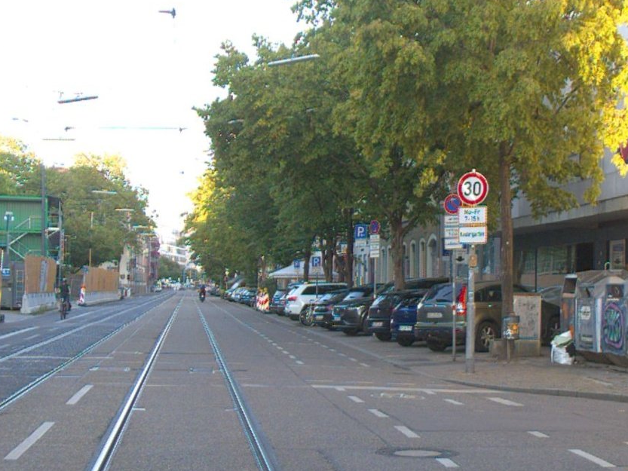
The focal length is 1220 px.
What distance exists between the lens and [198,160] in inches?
2722

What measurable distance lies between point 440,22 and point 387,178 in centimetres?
1701

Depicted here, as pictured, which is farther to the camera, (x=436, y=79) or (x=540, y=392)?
(x=436, y=79)

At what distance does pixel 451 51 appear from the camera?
24.2 metres

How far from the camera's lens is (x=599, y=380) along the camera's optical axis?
19.5 metres

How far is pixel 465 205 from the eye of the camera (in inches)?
1034

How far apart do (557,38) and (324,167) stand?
21005 millimetres

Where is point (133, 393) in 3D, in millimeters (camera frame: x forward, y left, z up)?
(17185, 2575, -2147)

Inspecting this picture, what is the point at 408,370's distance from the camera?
24277 mm

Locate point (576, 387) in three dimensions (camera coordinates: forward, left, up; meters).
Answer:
(18.74, -4.04, -2.24)

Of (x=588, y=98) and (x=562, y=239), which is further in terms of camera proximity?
(x=562, y=239)

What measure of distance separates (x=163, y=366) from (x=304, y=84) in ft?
47.9

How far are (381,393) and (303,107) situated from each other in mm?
18215

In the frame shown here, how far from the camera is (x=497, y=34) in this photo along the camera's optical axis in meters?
24.4

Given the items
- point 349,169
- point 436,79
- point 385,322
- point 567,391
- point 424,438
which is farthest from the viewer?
point 349,169

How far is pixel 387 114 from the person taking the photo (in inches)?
980

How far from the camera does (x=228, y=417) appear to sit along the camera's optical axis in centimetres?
1426

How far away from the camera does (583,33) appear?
22177 mm

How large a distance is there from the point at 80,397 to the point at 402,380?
6.48m

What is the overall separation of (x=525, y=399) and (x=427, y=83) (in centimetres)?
736

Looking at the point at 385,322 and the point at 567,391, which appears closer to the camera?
the point at 567,391

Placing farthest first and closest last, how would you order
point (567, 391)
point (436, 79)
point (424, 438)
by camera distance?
point (436, 79) → point (567, 391) → point (424, 438)

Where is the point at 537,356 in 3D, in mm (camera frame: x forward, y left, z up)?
(26224, -4823, -2480)
